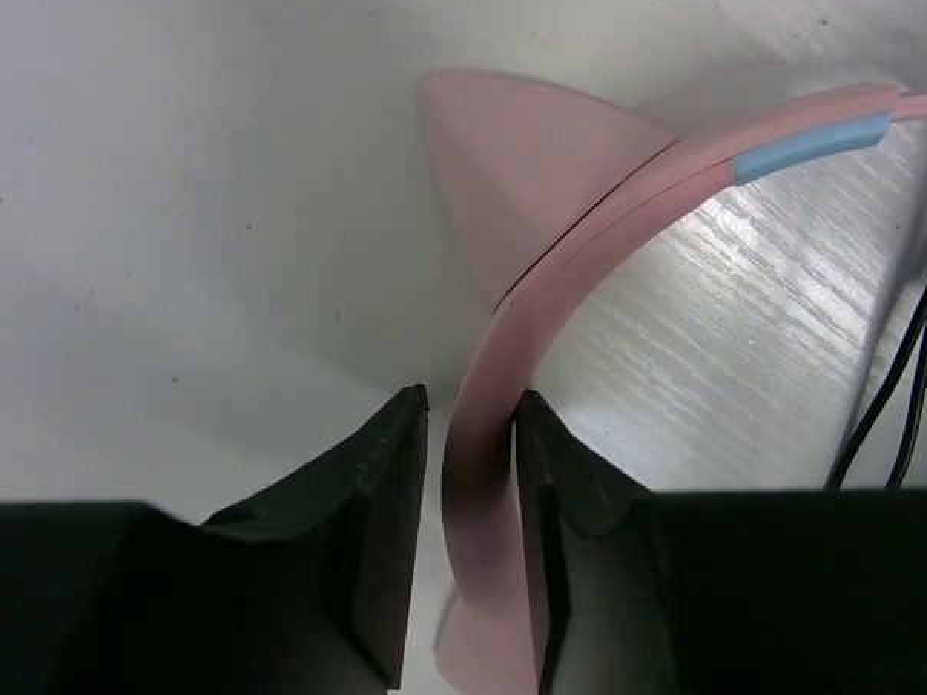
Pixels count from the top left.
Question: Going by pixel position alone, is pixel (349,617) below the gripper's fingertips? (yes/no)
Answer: yes

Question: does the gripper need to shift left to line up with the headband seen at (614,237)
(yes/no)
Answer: no

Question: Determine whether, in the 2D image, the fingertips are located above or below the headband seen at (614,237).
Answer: below

